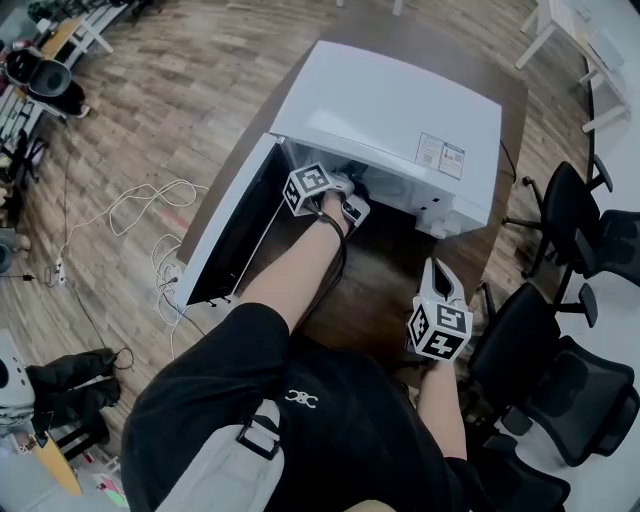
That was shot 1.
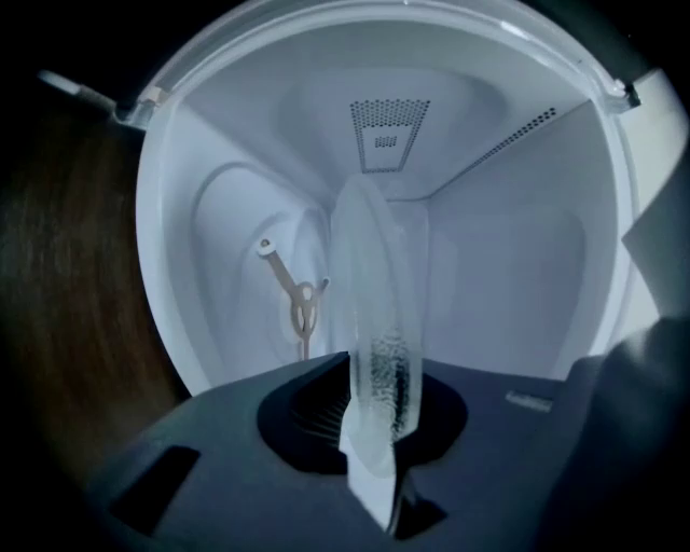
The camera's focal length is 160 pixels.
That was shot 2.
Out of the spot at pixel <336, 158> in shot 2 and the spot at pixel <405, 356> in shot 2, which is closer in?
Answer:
the spot at pixel <405, 356> in shot 2
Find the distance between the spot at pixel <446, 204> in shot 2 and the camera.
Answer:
approximately 20 cm
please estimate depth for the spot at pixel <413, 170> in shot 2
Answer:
approximately 17 cm
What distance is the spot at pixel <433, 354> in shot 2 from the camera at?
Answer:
approximately 25 cm
